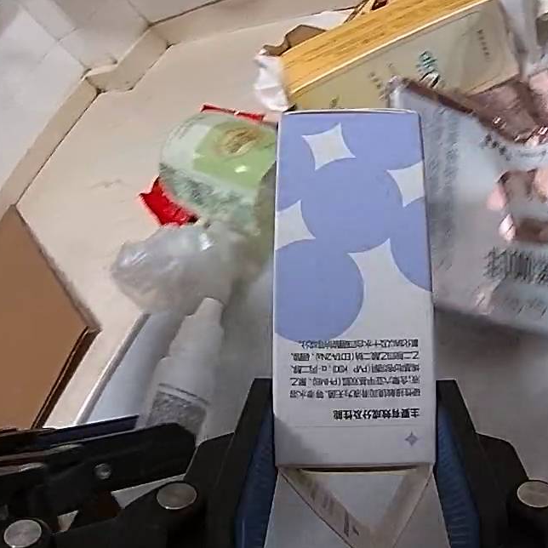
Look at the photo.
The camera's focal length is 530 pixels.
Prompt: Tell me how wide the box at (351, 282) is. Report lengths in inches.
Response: 1.4 inches

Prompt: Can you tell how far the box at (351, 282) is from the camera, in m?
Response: 0.119 metres

